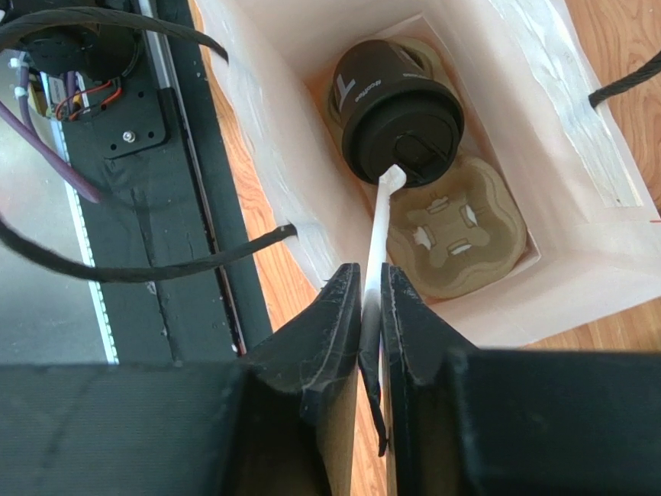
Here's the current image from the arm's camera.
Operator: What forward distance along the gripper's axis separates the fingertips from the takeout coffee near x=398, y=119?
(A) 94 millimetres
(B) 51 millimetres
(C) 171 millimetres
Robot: C
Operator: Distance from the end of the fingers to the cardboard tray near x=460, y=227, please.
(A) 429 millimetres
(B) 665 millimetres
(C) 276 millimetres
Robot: C
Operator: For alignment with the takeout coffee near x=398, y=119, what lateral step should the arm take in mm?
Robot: Right by 19 millimetres.
